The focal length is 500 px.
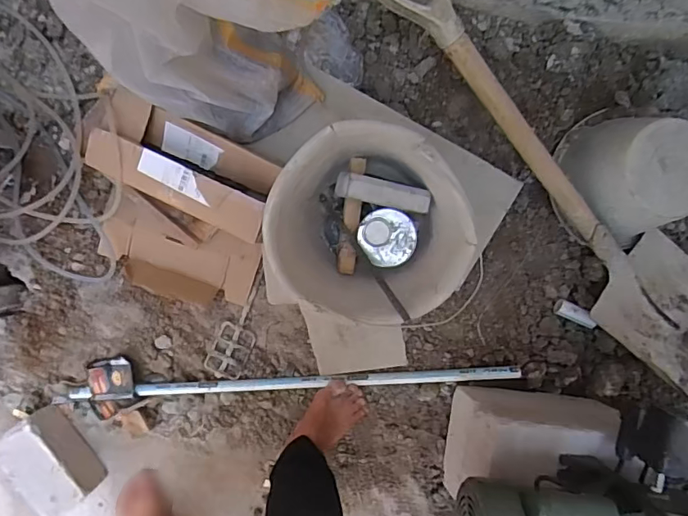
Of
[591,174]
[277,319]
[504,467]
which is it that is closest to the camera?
[504,467]

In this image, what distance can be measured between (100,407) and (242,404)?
0.290 metres

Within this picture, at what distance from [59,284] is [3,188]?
0.205 meters

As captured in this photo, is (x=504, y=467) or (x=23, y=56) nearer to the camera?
(x=504, y=467)

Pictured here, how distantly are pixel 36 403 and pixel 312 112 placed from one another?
0.820 meters

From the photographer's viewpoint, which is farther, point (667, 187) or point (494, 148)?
point (494, 148)

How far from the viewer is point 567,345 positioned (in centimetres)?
95.4

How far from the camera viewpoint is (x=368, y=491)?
3.342ft

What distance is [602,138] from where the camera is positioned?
864 mm

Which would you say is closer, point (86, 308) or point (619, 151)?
point (619, 151)

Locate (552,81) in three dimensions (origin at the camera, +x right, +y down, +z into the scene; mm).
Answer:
(383, -324, 911)

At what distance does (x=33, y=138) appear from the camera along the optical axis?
3.019 ft

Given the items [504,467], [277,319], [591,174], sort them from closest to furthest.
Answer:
[504,467], [591,174], [277,319]

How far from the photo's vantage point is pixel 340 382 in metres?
0.959

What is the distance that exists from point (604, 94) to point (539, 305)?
1.362 feet

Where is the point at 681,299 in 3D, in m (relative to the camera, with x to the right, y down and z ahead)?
(0.657, 0.080, 0.966)

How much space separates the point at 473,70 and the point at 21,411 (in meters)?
1.095

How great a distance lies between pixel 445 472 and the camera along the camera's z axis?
3.114ft

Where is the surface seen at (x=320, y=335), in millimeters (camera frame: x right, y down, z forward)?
(-45, 150, 964)

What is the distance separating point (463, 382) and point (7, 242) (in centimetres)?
90.6

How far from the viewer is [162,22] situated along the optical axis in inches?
22.64

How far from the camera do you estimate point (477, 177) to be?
88.4cm

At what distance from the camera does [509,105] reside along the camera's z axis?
0.770 meters
